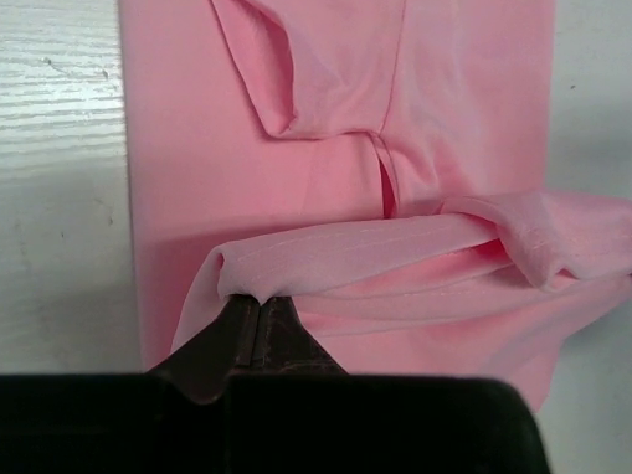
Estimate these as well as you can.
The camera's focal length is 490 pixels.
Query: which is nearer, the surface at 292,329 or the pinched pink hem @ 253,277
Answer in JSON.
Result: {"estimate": "surface at 292,329"}
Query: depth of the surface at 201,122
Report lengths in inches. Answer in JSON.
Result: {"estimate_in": 7.6}
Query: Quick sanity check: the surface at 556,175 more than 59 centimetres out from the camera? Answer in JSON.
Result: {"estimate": false}
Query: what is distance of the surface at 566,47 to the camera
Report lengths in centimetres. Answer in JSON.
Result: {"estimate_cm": 27.7}
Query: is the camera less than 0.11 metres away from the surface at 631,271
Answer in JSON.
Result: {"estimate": false}
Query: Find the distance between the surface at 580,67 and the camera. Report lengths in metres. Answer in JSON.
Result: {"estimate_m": 0.284}
